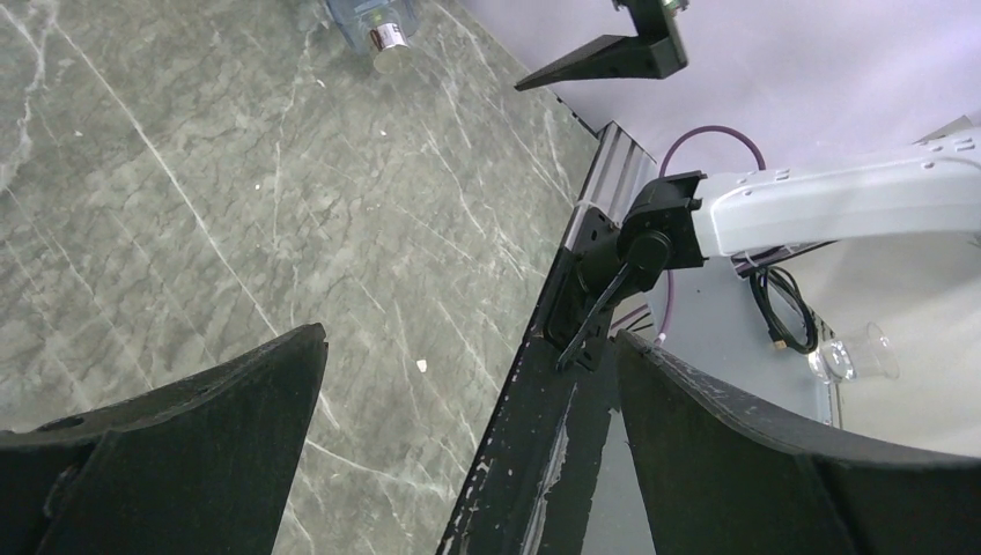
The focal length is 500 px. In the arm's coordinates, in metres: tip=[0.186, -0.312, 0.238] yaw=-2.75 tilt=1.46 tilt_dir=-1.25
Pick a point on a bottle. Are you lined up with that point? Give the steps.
Bottle: pixel (376, 22)
Where the gripper would land, going straight down: (282, 462)
Offset right in the image ≈ -0.021 m (as if seen from straight overhead; perspective puts the point's pixel right of the landing spot)
Offset up in the image ≈ 0.317 m
Image right, in the arm's axes = (cos(yaw), sin(yaw)) = (cos(-2.75), sin(-2.75)) = (-0.924, -0.382)
Image up, in the arm's axes = (-sin(yaw), cos(yaw)) = (0.382, -0.924)
Move = offset right × image right + offset up × image up = -0.021 × (-0.924, -0.382) + 0.317 × (0.382, -0.924) = (0.140, -0.285) m
New position = tip + move = (0.186, -0.312) + (0.140, -0.285) = (0.326, -0.597) m
Length of the move = √(0.140² + (-0.285)²) = 0.318 m
Lined up (within 0.02 m)? 0.318 ≥ 0.02, so no
